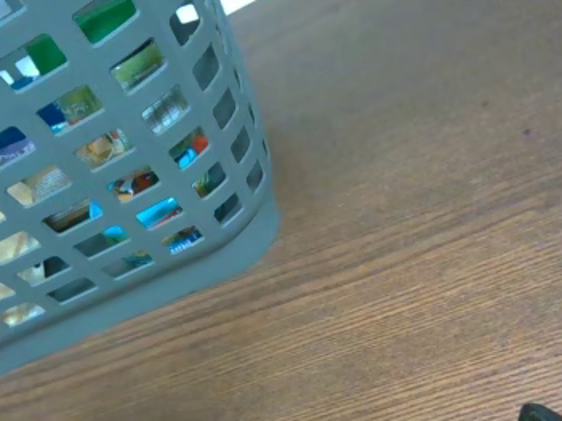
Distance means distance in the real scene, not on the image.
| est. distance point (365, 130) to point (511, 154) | 10 cm. |
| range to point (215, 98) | 24 cm. |
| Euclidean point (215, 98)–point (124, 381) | 17 cm. |
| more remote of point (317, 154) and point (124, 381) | Point (317, 154). |
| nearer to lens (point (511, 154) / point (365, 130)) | Point (511, 154). |
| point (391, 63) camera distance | 40 cm. |
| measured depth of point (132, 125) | 21 cm. |
